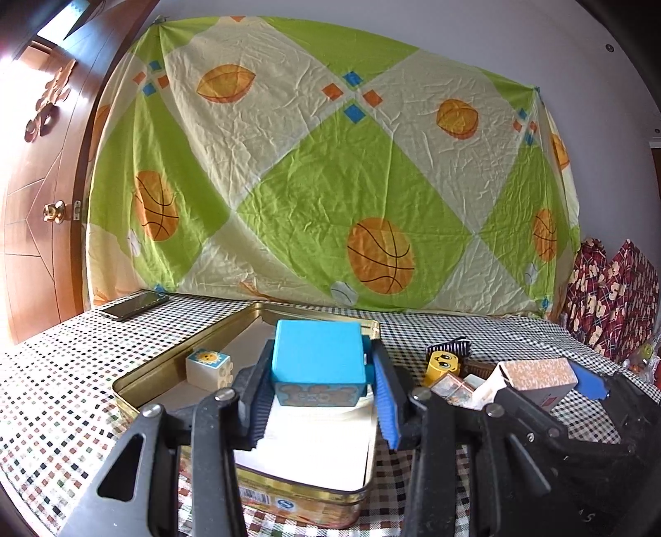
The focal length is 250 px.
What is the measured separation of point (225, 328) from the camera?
0.309 meters

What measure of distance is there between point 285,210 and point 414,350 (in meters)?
0.354

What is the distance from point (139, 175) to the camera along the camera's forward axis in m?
0.425

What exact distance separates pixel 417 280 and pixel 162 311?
0.536m

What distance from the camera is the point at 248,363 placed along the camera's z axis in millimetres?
286

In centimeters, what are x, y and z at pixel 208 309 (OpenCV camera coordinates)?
(-23.2, 5.4, 47.2)

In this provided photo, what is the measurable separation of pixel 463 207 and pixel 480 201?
58 mm

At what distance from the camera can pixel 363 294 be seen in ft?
1.786

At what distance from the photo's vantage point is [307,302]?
559 mm

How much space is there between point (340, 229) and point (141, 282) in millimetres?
493

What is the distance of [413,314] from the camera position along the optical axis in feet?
1.867

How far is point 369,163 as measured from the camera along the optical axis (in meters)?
0.475

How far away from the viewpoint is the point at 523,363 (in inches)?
4.64

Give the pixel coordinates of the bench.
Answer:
(62, 393)

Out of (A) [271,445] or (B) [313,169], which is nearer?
(A) [271,445]

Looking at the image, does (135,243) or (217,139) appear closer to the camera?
(217,139)

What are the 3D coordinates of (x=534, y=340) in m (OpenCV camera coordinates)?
(0.475, 0.131, 0.410)

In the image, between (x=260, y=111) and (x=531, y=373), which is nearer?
(x=531, y=373)
